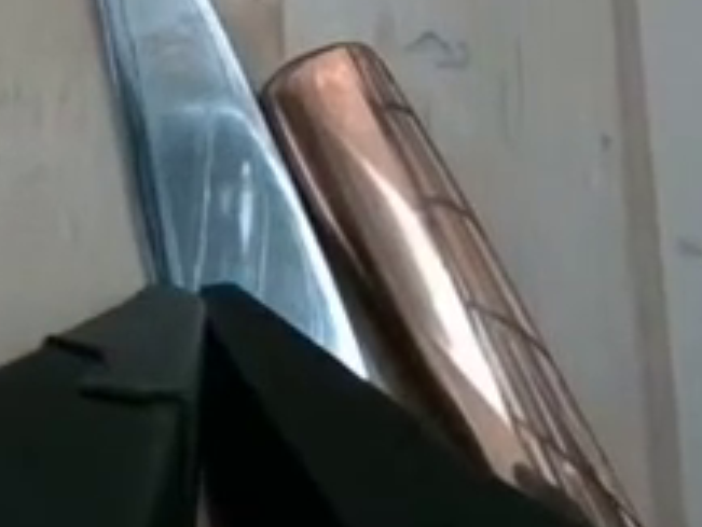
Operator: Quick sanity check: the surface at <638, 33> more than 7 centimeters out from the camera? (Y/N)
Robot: Y
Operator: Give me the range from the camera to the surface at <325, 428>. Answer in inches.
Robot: About 3.0 inches
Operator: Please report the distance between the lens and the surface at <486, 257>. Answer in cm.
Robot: About 11.3 centimeters
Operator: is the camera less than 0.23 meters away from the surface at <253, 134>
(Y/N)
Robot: Y
